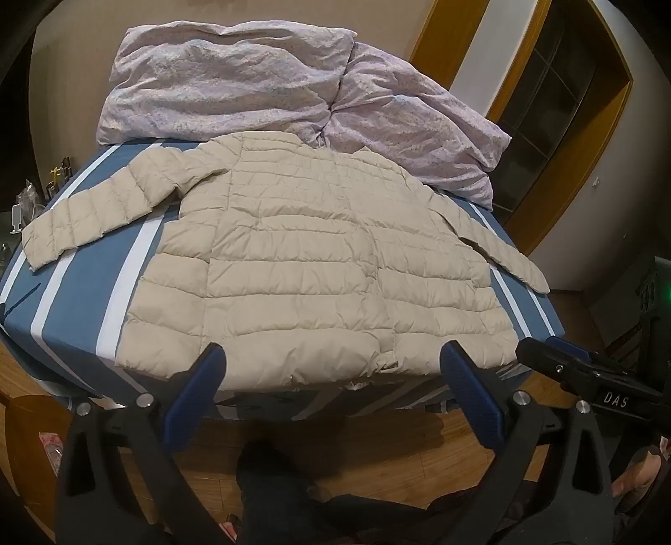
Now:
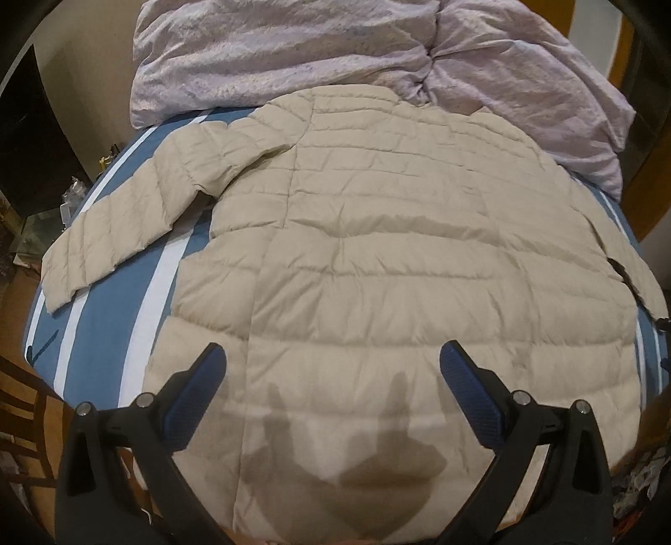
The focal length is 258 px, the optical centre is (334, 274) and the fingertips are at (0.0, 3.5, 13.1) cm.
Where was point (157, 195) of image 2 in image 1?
[138, 190]
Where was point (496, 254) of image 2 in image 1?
[352, 225]
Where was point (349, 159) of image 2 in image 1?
[264, 179]
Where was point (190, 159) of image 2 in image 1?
[165, 168]
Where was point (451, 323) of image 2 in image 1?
[321, 251]
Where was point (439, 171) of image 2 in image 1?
[321, 187]
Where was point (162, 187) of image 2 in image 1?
[142, 185]
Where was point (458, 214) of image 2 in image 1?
[329, 207]
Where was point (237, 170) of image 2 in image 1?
[197, 179]
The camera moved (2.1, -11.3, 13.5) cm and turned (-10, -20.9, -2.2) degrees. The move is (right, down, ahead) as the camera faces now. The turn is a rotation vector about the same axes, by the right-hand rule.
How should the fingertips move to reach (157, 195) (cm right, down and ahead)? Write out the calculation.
In image 1: (138, 190)
Lens distortion: too large to triangulate
Estimated depth ≈ 23.5 cm
Right of the camera ≈ -20.3 cm
Down from the camera ≈ -9.1 cm
Offset = (right, down, depth) − fingertips = (-20.3, -9.1, 23.5) − (0.0, 3.5, 13.1) = (-20.3, -12.6, 10.4) cm
Between the fingers? no
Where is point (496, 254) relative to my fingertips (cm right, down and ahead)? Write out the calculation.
In image 1: (352, 225)
Lens distortion: large, but it has little effect on this depth
Corrected for the turn = (352, 225) rotated by (10, 20.9, 2.2) degrees = (461, 171)
Parallax in y = 171 − 254 = -83 px
Pixels from centre = 171 − 274 = -103 px
Depth = (focal length × move down − pixels from centre × move ahead) / parallax = (258 × (-11.3) − (-103) × 13.5) / (-83) = (-2915.4 − (-1390.5)) / (-83) = -1524.9 / (-83) = 18.4 cm
Right of the camera ≈ 13.5 cm
Down from the camera ≈ -1.6 cm
Offset = (right, down, depth) − fingertips = (13.5, -1.6, 18.4) − (0.0, 3.5, 13.1) = (13.5, -5.1, 5.3) cm
Between the fingers? no
